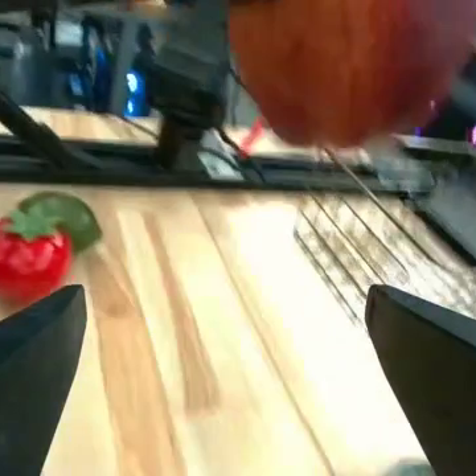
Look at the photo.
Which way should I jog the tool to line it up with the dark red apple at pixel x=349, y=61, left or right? right
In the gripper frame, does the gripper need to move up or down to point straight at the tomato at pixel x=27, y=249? down
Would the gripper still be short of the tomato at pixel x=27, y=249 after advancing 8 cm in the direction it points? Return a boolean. True
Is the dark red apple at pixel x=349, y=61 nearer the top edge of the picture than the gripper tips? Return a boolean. True
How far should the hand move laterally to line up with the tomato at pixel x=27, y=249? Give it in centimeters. 13.4 left
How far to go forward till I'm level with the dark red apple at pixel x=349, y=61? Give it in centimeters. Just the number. 1.2
